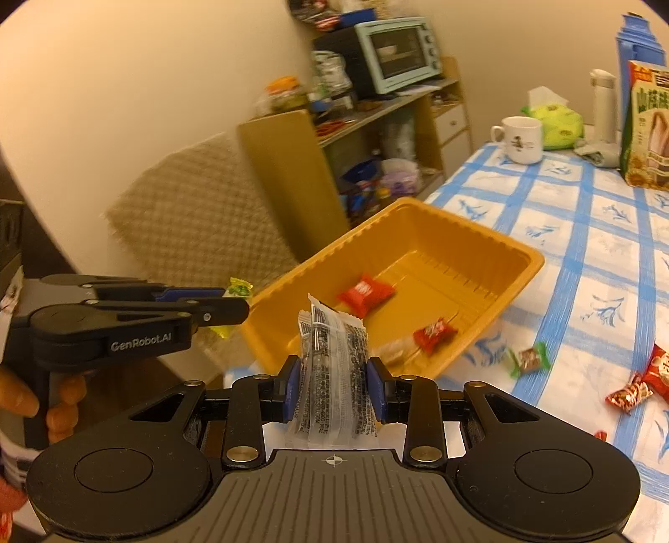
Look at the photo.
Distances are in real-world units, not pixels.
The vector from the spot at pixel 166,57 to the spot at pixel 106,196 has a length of 0.501 meters.
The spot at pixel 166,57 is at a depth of 0.699 meters.
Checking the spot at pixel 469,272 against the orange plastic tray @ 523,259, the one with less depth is the orange plastic tray @ 523,259.
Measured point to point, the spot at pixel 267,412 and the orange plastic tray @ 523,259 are 0.290 meters apart.
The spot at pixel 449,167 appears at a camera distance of 1.249 meters.
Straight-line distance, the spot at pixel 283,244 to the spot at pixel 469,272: 0.760 meters.
